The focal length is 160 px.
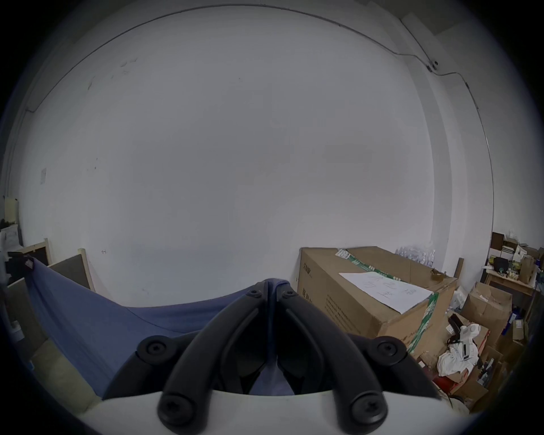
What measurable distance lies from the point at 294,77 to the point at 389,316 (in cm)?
119.5

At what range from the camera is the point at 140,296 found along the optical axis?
0.719 metres

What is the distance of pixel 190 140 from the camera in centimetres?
69.5

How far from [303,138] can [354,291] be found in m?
0.750

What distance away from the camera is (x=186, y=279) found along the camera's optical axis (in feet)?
2.505

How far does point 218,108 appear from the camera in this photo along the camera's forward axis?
2.285 ft

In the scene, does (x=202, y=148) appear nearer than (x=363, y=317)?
No

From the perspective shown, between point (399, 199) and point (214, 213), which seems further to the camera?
point (399, 199)

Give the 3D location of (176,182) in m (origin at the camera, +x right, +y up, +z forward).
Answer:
(-0.480, 0.179, 0.708)

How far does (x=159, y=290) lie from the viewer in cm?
74.0

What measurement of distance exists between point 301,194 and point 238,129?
0.472m

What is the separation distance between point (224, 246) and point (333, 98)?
109.3cm

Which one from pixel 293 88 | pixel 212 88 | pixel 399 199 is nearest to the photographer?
pixel 212 88

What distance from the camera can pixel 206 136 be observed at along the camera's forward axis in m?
0.707

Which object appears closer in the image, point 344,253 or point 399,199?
point 344,253

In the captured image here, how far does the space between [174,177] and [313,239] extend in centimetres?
79.7

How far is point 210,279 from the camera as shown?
0.786 meters

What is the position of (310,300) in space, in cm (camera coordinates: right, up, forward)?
(17.7, -37.6, 66.3)

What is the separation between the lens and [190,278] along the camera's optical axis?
2.517ft

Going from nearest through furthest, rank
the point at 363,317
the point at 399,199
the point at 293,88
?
1. the point at 363,317
2. the point at 293,88
3. the point at 399,199

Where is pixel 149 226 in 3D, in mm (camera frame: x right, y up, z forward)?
(-658, -46, 703)

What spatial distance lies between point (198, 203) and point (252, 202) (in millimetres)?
270

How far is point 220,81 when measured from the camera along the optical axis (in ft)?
2.209
